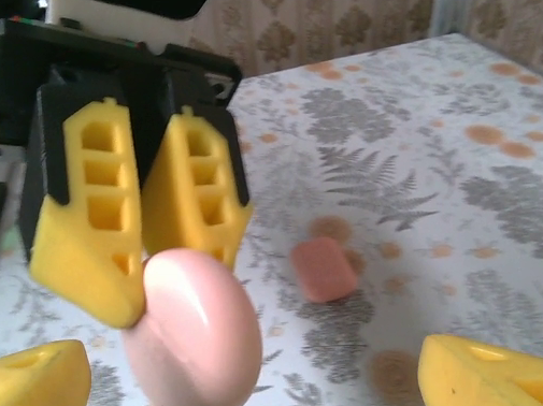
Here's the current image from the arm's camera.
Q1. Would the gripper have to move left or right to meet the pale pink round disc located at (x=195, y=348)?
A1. Left, judging by the image.

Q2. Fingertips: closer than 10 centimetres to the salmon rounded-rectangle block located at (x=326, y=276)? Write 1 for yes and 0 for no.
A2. 0

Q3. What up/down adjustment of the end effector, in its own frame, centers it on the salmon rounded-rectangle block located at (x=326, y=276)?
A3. Go 12.8 centimetres down.

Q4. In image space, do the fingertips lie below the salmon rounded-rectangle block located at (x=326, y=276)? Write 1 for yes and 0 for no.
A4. 1.

